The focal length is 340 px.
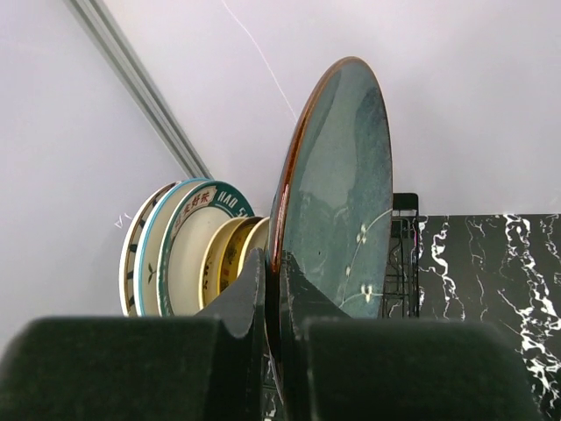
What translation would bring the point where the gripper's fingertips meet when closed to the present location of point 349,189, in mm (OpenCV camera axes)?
(44, -35, 63)

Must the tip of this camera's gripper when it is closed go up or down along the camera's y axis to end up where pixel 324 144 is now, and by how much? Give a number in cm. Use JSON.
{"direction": "up", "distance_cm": 5.6}

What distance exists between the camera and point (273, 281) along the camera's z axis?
0.104m

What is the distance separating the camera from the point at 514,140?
0.505m

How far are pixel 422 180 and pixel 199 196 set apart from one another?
0.424 metres

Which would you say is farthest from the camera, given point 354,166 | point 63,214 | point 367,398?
point 63,214

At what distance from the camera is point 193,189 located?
0.338 m

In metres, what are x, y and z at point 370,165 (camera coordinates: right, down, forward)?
(0.060, -0.033, 0.230)

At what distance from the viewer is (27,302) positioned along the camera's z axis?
39.1 cm

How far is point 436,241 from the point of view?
0.646 metres

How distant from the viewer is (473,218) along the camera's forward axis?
2.133ft

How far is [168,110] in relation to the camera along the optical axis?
58.5 centimetres

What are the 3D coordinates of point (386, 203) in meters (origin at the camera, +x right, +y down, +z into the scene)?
(0.080, -0.007, 0.261)

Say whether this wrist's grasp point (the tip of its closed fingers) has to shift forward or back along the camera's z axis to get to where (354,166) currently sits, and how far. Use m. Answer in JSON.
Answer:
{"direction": "forward", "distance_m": 0.064}

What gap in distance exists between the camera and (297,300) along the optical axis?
88 millimetres

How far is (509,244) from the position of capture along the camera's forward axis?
1.967 ft

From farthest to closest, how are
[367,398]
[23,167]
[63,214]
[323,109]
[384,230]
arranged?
1. [63,214]
2. [23,167]
3. [384,230]
4. [323,109]
5. [367,398]

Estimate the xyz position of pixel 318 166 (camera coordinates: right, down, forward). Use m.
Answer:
(0.019, -0.025, 0.179)

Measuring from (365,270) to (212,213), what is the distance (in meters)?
0.207

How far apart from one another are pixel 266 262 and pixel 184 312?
236 millimetres

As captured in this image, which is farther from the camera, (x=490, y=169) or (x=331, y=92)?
(x=490, y=169)

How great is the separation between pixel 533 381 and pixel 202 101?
0.644 metres

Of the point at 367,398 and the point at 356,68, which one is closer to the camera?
the point at 367,398

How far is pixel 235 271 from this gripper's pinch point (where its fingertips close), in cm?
18.7

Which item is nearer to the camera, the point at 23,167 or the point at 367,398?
the point at 367,398

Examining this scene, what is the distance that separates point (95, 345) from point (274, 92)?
1.724 feet

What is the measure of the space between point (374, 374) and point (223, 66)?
1.746 feet
